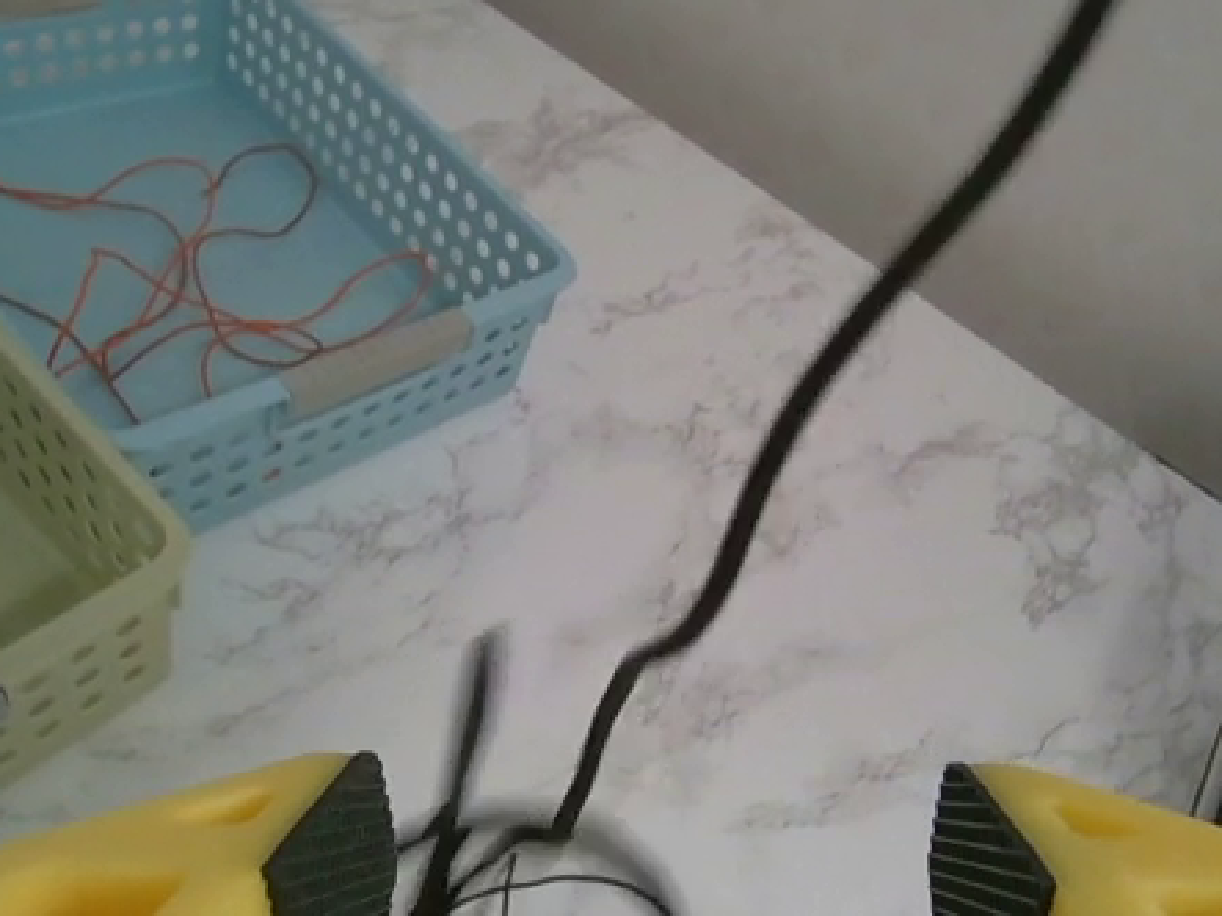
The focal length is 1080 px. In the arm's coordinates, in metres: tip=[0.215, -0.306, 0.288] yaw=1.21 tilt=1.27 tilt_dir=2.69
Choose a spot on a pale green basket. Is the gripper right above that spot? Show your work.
Pale green basket: pixel (73, 555)
Going straight down, the gripper lands: below the image
Error right in the image ≈ -0.146 m
Error up in the image ≈ 0.193 m
Image right, in the arm's axes = (cos(yaw), sin(yaw)) = (cos(1.21), sin(1.21)) = (0.353, 0.936)
Image up, in the arm's axes = (-sin(yaw), cos(yaw)) = (-0.936, 0.353)
Move = error right × image right + error up × image up = -0.146 × (0.353, 0.936) + 0.193 × (-0.936, 0.353) = (-0.232, -0.069) m
New position = tip + move = (0.215, -0.306) + (-0.232, -0.069) = (-0.017, -0.375) m
Length of the move = √((-0.232)² + (-0.069)²) = 0.242 m
Lined up (within 0.02 m)? 0.242 ≥ 0.02, so no
